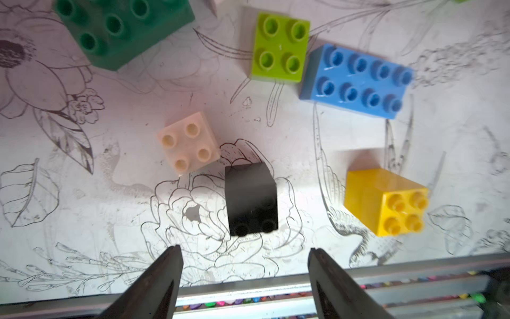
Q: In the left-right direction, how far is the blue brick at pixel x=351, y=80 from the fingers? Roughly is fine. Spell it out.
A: seven centimetres to the right
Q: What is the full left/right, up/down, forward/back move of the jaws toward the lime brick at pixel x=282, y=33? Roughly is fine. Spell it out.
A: two centimetres to the right / ten centimetres up / six centimetres forward
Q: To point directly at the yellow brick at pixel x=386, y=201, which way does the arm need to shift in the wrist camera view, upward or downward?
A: up
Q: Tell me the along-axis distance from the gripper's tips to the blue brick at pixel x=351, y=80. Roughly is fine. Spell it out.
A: six centimetres
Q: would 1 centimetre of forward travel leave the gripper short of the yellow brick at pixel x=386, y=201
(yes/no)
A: yes
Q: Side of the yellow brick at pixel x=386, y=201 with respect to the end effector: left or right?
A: right
